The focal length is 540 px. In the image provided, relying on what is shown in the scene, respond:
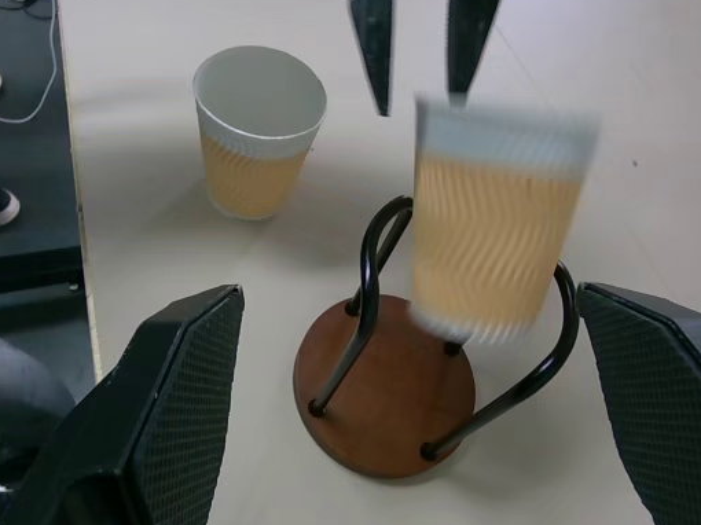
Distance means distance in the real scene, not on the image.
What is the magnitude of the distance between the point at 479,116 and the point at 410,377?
0.174 metres

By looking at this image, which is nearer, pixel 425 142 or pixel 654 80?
pixel 425 142

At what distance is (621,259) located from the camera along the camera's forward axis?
41.4 centimetres

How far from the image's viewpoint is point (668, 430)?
76 millimetres

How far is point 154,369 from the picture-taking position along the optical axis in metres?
0.070

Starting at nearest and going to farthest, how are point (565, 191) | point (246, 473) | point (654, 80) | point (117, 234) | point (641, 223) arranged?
point (565, 191) → point (246, 473) → point (117, 234) → point (641, 223) → point (654, 80)

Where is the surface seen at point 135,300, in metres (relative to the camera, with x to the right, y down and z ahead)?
(-0.121, 0.021, 0.305)

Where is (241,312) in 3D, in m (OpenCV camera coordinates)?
(-0.021, 0.010, 0.104)

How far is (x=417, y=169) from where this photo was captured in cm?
20.3

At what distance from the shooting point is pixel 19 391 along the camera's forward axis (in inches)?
20.57

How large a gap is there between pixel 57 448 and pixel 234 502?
0.734ft

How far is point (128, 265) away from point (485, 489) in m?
0.237

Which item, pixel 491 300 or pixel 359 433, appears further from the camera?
pixel 359 433

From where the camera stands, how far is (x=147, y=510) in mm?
61

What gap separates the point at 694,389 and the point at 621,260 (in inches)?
15.03

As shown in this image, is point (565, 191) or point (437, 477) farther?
point (437, 477)

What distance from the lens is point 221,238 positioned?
0.339m

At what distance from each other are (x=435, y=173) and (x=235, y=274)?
17.1cm

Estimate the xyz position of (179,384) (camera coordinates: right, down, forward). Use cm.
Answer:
(-2.2, 1.6, 7.1)

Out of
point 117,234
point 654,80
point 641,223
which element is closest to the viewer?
point 117,234

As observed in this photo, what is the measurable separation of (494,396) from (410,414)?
0.059 m

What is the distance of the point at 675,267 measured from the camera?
1.397 feet

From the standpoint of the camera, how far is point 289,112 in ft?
1.069
